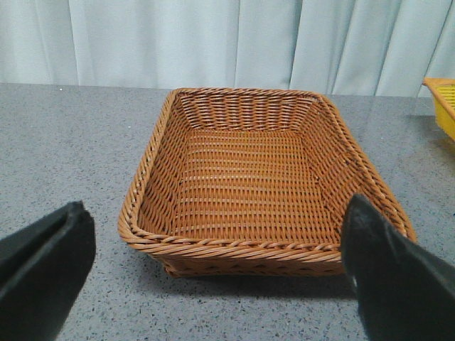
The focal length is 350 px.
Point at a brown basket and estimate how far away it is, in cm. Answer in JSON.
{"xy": [249, 178], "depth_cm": 43.6}
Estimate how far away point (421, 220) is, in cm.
39.7
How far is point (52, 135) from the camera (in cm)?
52.4
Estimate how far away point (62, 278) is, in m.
0.083
